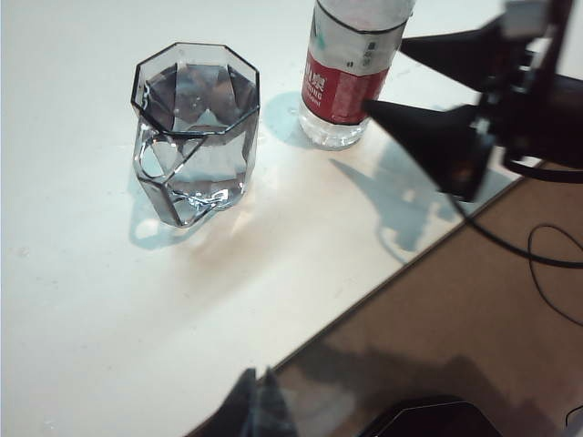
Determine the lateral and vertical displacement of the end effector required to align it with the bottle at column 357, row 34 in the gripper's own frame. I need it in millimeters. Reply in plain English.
To face the bottle head-on, the hand should translate 46 mm right and 54 mm up.
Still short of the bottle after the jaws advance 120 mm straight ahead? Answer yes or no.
Yes.
